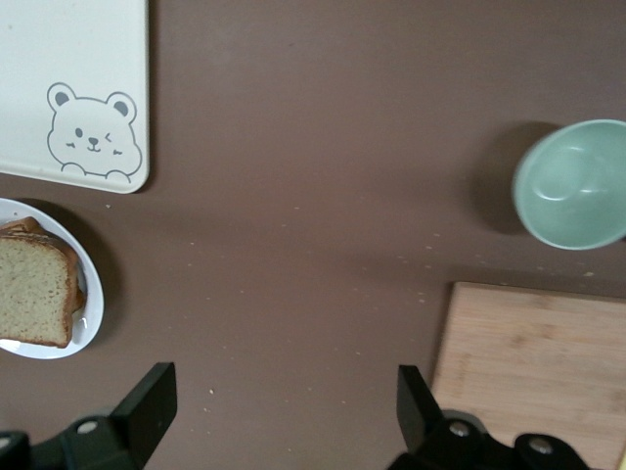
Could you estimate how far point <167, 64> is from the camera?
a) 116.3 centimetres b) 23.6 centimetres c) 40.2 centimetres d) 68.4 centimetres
c) 40.2 centimetres
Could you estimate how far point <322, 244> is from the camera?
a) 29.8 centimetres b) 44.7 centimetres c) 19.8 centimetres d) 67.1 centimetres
b) 44.7 centimetres
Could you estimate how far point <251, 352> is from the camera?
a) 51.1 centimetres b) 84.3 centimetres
a) 51.1 centimetres
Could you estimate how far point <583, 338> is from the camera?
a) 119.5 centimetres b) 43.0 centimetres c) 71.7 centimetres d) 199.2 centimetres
b) 43.0 centimetres
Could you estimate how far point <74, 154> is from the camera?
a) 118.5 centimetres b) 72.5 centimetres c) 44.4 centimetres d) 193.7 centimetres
c) 44.4 centimetres
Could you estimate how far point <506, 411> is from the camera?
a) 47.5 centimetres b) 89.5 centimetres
a) 47.5 centimetres
